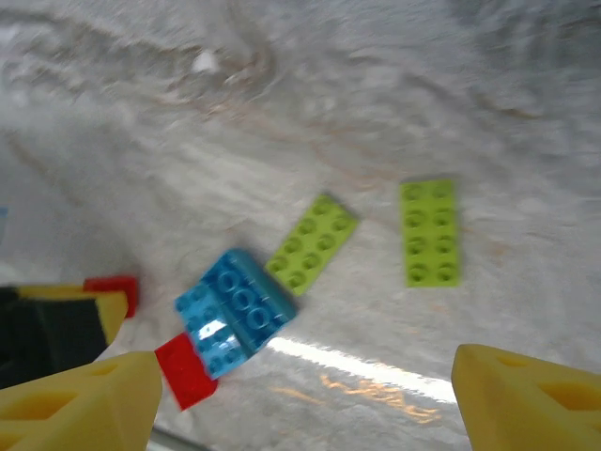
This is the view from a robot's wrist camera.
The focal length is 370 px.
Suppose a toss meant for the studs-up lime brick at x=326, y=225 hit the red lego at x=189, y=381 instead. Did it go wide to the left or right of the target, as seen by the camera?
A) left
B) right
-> A
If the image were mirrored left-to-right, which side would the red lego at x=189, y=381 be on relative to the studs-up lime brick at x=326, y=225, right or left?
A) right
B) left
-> A
